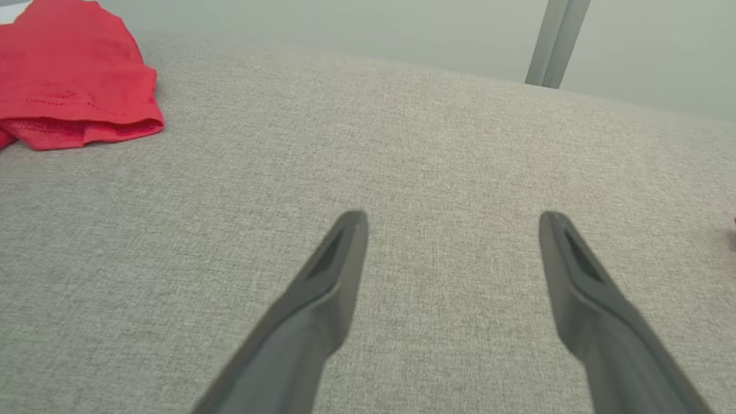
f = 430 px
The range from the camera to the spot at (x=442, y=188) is 27cm.
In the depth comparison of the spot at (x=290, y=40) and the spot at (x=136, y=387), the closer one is the spot at (x=136, y=387).
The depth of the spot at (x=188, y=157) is 28cm.
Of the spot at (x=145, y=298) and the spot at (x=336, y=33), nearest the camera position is the spot at (x=145, y=298).
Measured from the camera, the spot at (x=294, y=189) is 26cm away.
